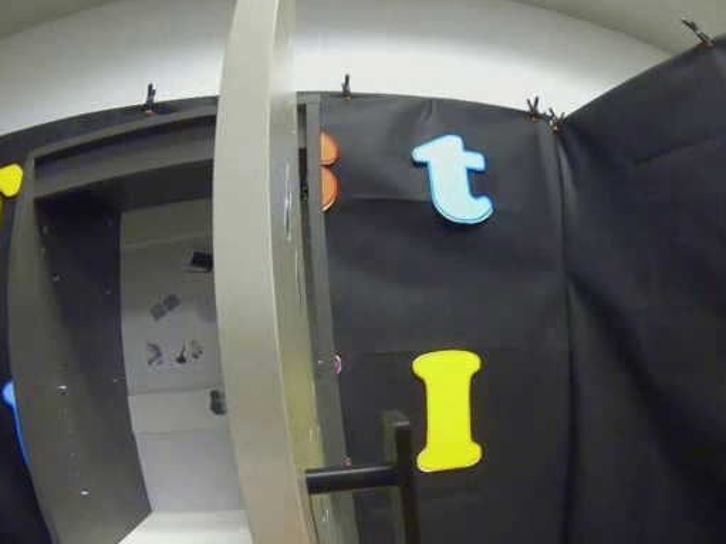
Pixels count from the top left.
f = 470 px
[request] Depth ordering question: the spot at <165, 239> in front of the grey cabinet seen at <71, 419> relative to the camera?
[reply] No
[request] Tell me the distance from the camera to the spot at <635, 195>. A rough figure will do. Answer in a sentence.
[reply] From the lens, the spot at <635, 195> is about 91 cm away.
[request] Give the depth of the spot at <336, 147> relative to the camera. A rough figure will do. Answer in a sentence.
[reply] The camera depth at the spot at <336, 147> is 109 cm.
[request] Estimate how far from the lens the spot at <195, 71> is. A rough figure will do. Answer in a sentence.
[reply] The distance between the lens and the spot at <195, 71> is 109 cm.
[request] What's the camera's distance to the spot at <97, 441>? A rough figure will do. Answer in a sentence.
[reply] The distance from the camera to the spot at <97, 441> is 54 cm.
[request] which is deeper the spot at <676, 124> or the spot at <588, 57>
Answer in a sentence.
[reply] Comparing the spot at <676, 124> with the spot at <588, 57>, the object at greater depth is the spot at <588, 57>.
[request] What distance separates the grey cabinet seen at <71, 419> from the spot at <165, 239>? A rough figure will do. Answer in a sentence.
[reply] A string stretched from the grey cabinet seen at <71, 419> to the spot at <165, 239> would measure 38 cm.
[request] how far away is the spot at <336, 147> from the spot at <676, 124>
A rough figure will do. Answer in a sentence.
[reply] The vector from the spot at <676, 124> to the spot at <336, 147> has a length of 75 cm.
